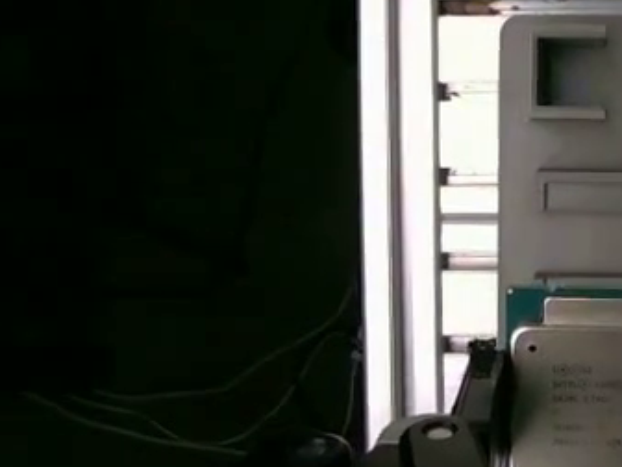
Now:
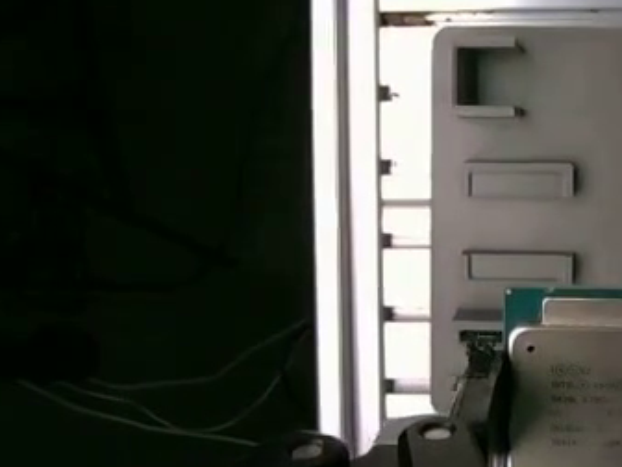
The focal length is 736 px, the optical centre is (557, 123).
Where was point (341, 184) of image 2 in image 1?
[393, 196]
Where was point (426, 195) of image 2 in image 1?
[492, 209]
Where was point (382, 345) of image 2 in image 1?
[440, 377]
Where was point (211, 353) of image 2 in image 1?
[222, 363]
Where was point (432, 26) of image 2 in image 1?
[497, 15]
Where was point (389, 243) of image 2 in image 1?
[448, 263]
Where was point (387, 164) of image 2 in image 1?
[446, 172]
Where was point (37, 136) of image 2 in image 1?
[41, 137]
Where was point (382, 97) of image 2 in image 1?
[440, 96]
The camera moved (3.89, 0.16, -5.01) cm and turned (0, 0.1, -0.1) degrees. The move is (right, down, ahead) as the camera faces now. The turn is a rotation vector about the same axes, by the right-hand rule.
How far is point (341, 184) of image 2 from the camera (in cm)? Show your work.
Match in image 1: (393, 196)
Lens distortion: small
Corrected for the turn = (393, 196) rotated by (0, -0.1, 0.1) degrees = (392, 196)
Shift in x = 392 - 341 = 51 px
Pixels from centre = 392 - 557 = -165 px
Depth = (focal length * move right - pixels from centre * move ahead) / shift = (736 * 3.89 - (-165) * (-5.01)) / 51 = (2863.04 - 826.65) / 51 = 2036.39 / 51 = 39.9 cm
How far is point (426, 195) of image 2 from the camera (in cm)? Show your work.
Match in image 1: (492, 209)
Lens distortion: small
Corrected for the turn = (492, 209) rotated by (0, -0.1, 0.1) degrees = (491, 209)
Shift in x = 491 - 426 = 65 px
Pixels from centre = 491 - 557 = -66 px
Depth = (focal length * move right - pixels from centre * move ahead) / shift = (736 * 3.89 - (-66) * (-5.01)) / 65 = (2863.04 - 330.66) / 65 = 2532.38 / 65 = 39.0 cm
